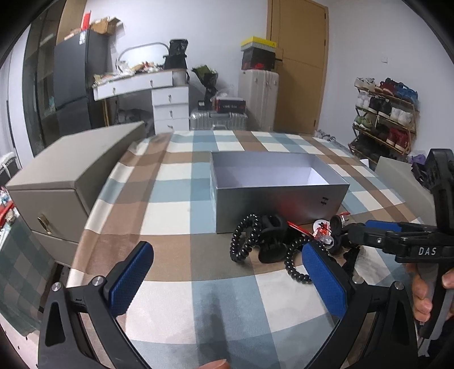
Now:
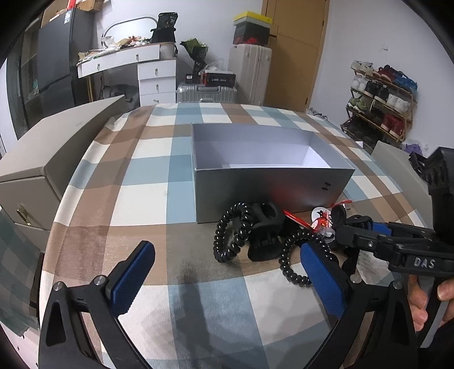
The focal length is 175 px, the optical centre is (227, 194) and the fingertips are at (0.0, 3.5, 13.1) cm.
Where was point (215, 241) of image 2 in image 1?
[231, 247]
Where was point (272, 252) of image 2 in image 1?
[279, 255]
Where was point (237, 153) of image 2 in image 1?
[250, 175]
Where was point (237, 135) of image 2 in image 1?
[249, 161]
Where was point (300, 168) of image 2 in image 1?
[302, 186]
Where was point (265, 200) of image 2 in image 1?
[272, 213]
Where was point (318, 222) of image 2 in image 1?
[318, 231]
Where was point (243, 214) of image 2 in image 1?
[253, 222]
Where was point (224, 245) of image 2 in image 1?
[239, 249]
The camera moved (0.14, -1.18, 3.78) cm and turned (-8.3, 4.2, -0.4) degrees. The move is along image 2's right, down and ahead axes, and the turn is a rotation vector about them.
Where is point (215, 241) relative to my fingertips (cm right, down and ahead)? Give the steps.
Same point in image 1: (231, 247)
Lens distortion: small
Corrected for the turn = (231, 247) rotated by (8.3, -4.2, 0.4) degrees = (218, 220)
Shift in y = 220 - 241 = -21 px
Pixels from centre = 220 - 194 = 26 px
Depth = (focal length · move down - pixels from centre · move ahead) / shift = (175 · (-1.18) - 26 · 3.78) / (-21) = (-206.5 - 98.28) / (-21) = -304.78 / (-21) = 14.5 cm
Right of the camera ≈ -1.0 cm
Down from the camera ≈ 4.1 cm
Offset = (right, down, depth) - fingertips = (-1.0, 4.1, 14.5) - (0.0, 3.5, 13.1) = (-1.0, 0.6, 1.4) cm
Between the fingers? maybe
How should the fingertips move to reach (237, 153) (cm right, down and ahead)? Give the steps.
Same point in image 1: (250, 175)
Lens distortion: small
Corrected for the turn = (250, 175) rotated by (8.3, -4.2, 0.4) degrees = (238, 149)
Shift in y = 149 - 153 = -4 px, too small to triangulate
Depth by eye ≈ 22.5 cm
Right of the camera = (x - centre x) · depth / focal length = (237 - 227) · 22.5 / 175 = 1.3 cm
Down from the camera = (y - centre y) · depth / focal length = (153 - 194) · 22.5 / 175 = -5.3 cm
Offset = (right, down, depth) - fingertips = (1.3, -5.3, 22.5) - (0.0, 3.5, 13.1) = (1.3, -8.8, 9.4) cm
Between the fingers? no
